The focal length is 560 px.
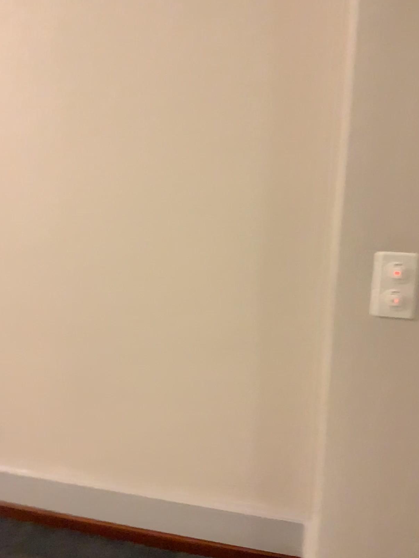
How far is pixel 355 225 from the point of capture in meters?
1.16

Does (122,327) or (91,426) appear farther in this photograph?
(91,426)

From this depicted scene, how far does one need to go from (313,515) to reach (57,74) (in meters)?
1.44

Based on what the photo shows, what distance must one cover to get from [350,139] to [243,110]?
493 millimetres

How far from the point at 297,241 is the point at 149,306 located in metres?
0.54

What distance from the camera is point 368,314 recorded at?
1211 millimetres

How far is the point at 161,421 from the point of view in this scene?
1.95 meters

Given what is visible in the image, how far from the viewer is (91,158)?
5.73ft

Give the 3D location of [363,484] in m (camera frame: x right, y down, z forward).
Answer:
(0.36, 0.49, 1.33)

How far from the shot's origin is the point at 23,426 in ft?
6.87

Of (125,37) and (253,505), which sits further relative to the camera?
(253,505)

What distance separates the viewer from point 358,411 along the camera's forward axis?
1278mm

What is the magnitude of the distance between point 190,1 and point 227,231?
2.20 ft

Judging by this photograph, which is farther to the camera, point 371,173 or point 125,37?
point 125,37

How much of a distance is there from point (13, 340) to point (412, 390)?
138cm

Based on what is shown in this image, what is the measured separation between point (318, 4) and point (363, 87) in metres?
0.31

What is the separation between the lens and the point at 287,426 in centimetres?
179

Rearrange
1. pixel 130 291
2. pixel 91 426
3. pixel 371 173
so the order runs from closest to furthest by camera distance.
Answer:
pixel 371 173 → pixel 130 291 → pixel 91 426

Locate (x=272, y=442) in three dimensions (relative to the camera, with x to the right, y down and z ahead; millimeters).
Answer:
(209, 548, 1876)

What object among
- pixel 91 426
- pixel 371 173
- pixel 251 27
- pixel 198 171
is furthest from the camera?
pixel 91 426

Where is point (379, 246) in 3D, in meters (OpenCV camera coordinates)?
(0.36, -0.07, 1.16)

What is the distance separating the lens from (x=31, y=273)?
1.90 meters

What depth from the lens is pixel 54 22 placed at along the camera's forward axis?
65.3 inches
